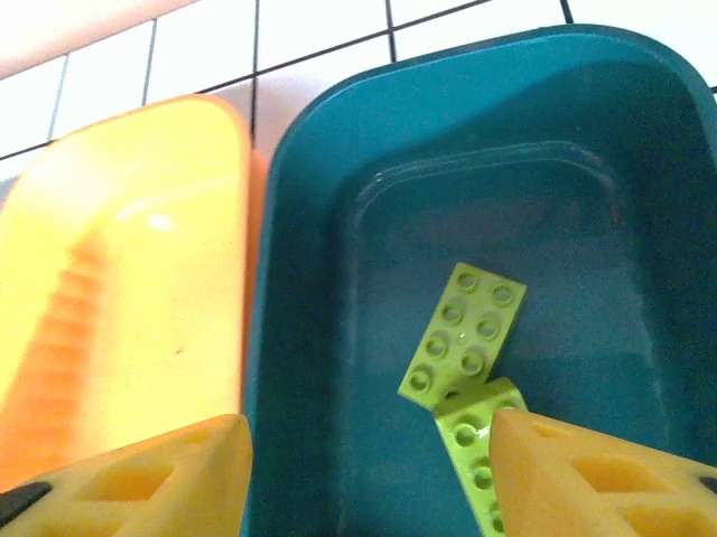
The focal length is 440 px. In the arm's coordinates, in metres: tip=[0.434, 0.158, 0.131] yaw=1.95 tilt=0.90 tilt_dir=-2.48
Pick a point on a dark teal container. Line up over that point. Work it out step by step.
Dark teal container: at (543, 157)
Spot straight below the gripper: (441, 442)
Offset right in the picture: about 0.058 m
Offset up in the picture: about 0.131 m
Picture right, in the arm's axes = (cos(yaw), sin(yaw)) = (cos(1.95), sin(1.95)) = (-0.370, 0.929)
Picture up, in the arm's axes = (-sin(yaw), cos(yaw)) = (-0.929, -0.370)
Move = offset right * picture right + offset up * picture up = 0.058 * (-0.370, 0.929) + 0.131 * (-0.929, -0.370) = (-0.143, 0.005) m
New position = tip + move = (0.434, 0.158) + (-0.143, 0.005) = (0.291, 0.163) m
Distance to move = sqrt((-0.143)^2 + 0.005^2) = 0.143 m
Lined up to begin with (within 0.02 m)? 0.143 >= 0.02, so no
